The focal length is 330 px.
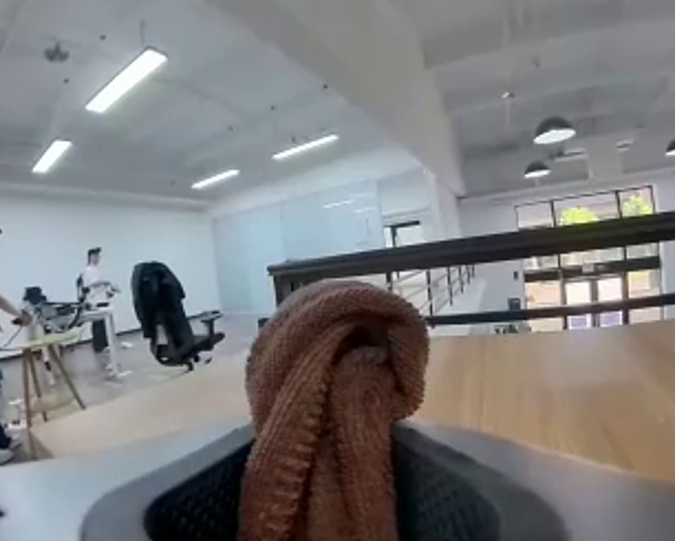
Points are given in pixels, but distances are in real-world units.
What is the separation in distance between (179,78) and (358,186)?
11.540ft

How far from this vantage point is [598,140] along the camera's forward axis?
16.543ft

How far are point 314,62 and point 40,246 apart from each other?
5.874 meters

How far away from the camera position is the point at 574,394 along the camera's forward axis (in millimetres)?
464

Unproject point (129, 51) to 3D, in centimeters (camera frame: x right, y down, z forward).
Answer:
(-237.0, -247.9, 300.6)

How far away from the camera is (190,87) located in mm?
4034

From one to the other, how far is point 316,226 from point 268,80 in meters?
2.766

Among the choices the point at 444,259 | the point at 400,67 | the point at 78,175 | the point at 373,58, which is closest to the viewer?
the point at 444,259

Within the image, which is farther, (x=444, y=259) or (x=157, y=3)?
(x=157, y=3)

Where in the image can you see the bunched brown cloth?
(325,433)

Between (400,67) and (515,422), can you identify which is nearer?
(515,422)

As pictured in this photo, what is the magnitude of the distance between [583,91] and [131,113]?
23.803 feet

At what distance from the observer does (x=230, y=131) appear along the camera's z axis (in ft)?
18.298

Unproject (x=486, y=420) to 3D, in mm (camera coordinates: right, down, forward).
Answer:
(216, 218, 447)

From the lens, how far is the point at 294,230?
6341mm

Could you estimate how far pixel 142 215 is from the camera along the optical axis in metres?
6.170

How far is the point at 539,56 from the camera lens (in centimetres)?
372.6

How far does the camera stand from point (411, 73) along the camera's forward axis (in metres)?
3.383
